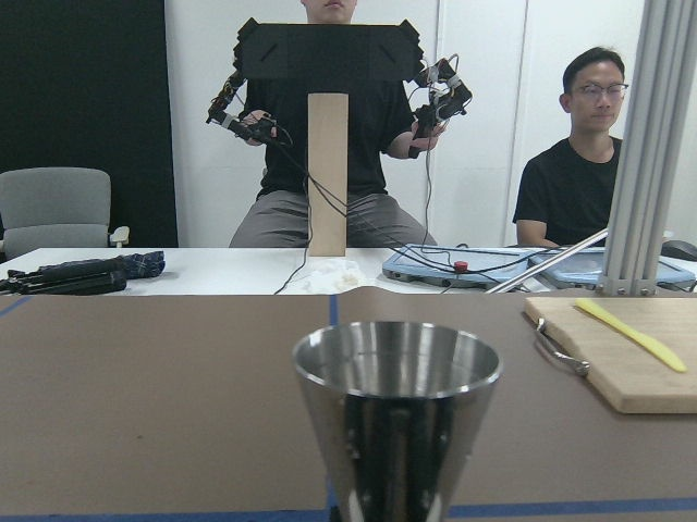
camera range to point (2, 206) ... 212.6cm
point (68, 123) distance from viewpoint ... 224.6cm
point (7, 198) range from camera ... 212.7cm
